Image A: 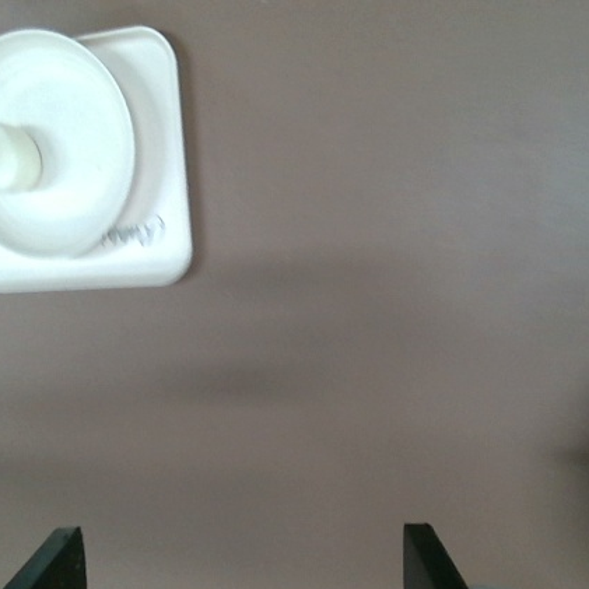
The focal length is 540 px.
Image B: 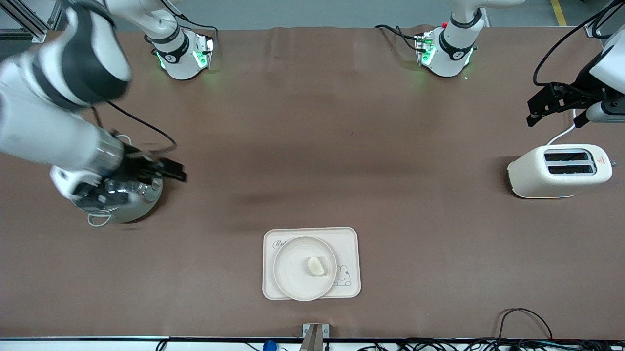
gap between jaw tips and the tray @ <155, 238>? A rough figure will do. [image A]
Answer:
38 cm
